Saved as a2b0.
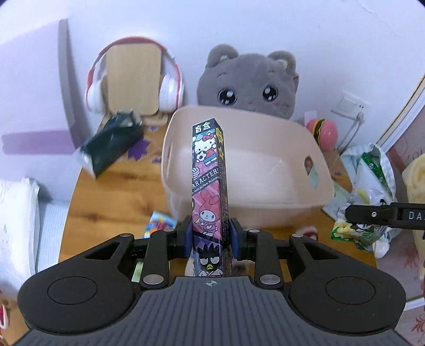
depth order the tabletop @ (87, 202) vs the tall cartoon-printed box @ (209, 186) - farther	the tabletop
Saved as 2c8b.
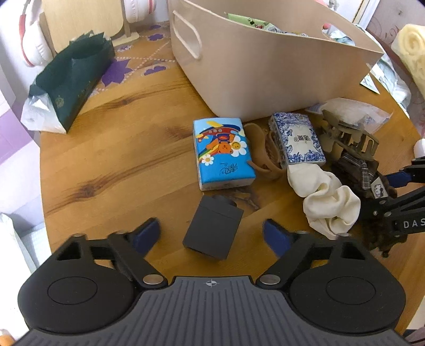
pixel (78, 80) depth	195 mm
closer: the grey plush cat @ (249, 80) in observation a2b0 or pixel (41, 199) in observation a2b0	the grey plush cat @ (249, 80) in observation a2b0
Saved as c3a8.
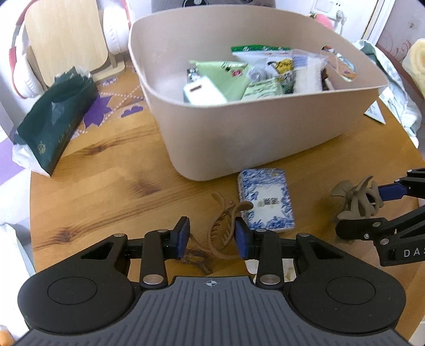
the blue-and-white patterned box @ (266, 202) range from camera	185 mm
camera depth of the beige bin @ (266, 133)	147 mm
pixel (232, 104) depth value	103 mm
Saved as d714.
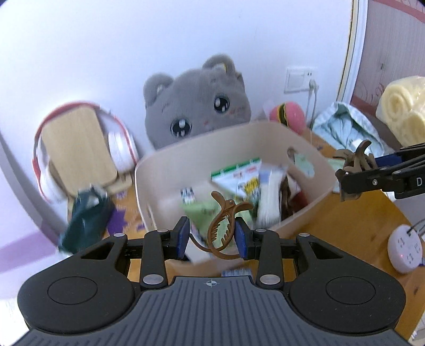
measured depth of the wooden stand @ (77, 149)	353 mm
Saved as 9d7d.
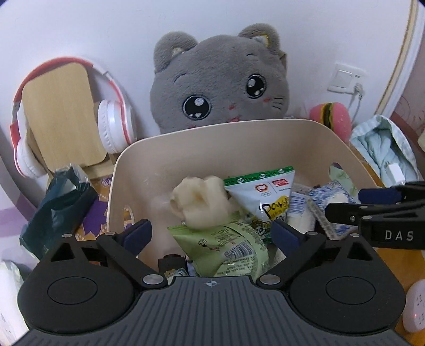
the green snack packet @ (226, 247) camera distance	180 mm
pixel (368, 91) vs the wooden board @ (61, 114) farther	pixel (368, 91)
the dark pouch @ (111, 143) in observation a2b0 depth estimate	392 mm
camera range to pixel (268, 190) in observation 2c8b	189 mm
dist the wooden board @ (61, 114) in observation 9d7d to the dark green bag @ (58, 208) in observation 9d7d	153 mm
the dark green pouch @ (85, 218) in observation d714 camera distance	316 mm
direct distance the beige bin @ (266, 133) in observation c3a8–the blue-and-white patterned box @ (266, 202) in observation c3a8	71 mm
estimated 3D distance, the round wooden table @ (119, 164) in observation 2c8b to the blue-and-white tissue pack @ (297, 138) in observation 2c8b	187 mm
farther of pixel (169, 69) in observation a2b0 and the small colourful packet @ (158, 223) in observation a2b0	pixel (169, 69) in observation a2b0
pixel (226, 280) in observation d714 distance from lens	61 mm
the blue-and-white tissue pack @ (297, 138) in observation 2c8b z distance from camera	194 mm
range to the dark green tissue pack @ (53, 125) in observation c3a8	201 mm
